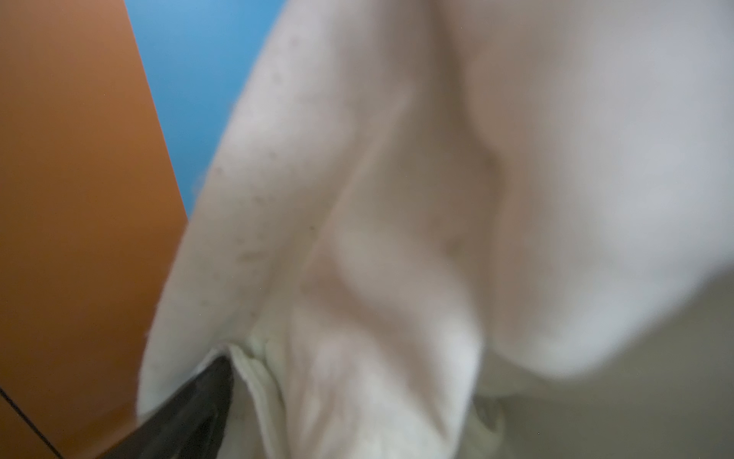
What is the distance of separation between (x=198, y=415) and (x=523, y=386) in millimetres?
92

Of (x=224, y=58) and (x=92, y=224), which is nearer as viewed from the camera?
(x=92, y=224)

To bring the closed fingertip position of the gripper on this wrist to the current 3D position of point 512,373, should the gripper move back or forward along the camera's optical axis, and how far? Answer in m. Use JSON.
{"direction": "back", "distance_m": 0.023}

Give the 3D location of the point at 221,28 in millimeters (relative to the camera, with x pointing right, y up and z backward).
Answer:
(-161, 217, -301)

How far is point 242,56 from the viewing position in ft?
1.066

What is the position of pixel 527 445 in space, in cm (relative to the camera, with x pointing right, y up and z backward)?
(5.1, -6.2, -7.8)

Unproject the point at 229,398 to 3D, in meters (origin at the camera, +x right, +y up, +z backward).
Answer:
(-0.045, -0.057, -0.090)

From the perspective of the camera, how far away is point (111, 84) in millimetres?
253

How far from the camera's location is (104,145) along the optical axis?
264mm

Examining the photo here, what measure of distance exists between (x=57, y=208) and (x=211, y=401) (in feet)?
1.033

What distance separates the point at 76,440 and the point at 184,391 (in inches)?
17.83

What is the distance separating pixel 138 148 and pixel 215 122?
86mm

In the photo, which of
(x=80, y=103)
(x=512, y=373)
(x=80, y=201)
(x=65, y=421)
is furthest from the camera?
(x=65, y=421)

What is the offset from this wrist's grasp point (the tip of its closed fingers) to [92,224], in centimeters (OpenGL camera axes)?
(-28.5, 5.2, -18.1)

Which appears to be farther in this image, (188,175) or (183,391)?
(188,175)

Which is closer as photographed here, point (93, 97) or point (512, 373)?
point (512, 373)

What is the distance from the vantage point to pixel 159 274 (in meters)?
0.336

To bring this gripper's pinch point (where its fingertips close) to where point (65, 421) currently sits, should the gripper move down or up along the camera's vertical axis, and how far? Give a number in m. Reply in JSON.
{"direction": "down", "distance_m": 0.173}

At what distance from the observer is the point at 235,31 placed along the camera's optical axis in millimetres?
312

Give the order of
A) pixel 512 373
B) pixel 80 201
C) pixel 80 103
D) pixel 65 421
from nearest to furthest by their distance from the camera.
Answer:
pixel 512 373
pixel 80 103
pixel 80 201
pixel 65 421

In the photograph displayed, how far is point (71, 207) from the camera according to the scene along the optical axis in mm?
260

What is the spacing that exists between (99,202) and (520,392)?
0.386m

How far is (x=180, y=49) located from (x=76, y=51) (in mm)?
85

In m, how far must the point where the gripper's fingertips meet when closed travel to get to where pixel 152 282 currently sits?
0.358

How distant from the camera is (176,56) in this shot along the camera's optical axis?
281 mm

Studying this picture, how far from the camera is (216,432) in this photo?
0.083 metres

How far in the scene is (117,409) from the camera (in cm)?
35.0
